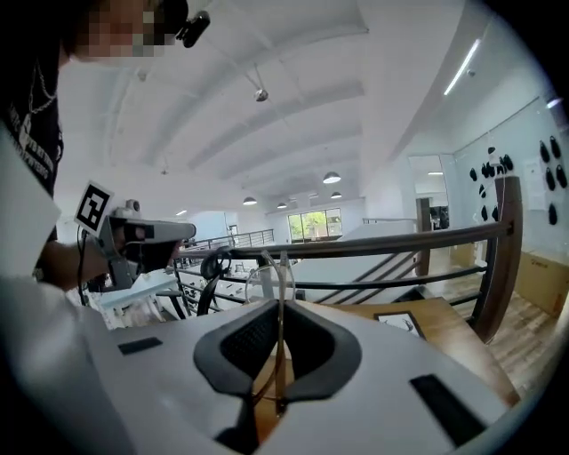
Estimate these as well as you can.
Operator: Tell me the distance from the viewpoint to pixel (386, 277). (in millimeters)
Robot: ~1635 mm.
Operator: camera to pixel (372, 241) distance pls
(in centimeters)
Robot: ~53.9 cm.
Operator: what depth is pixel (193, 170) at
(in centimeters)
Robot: ~396.5 cm.
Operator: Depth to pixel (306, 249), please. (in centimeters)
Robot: ~65.6 cm.
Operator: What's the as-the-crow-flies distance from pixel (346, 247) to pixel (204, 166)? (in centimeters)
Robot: ~503.6 cm.
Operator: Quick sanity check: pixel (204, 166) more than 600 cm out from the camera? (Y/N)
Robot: N.
